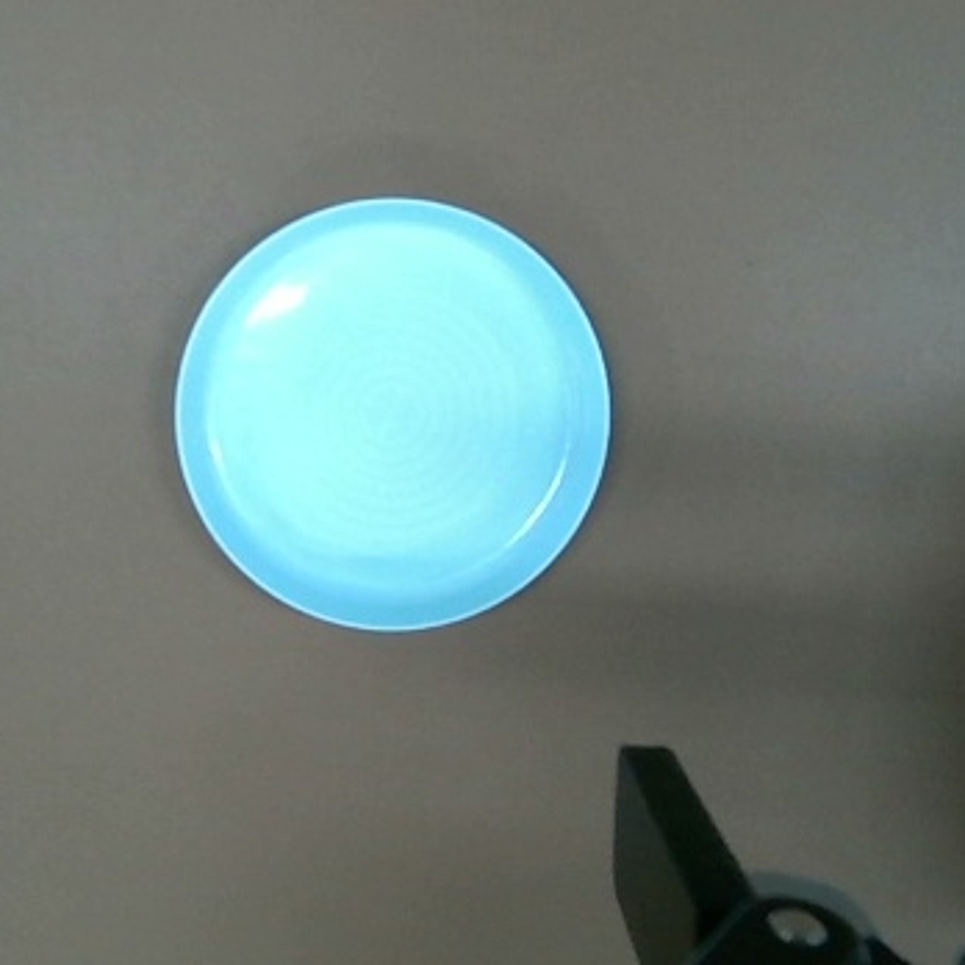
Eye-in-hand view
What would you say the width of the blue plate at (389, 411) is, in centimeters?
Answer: Roughly 18.6cm
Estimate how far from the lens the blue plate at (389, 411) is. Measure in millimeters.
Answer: Roughly 473mm
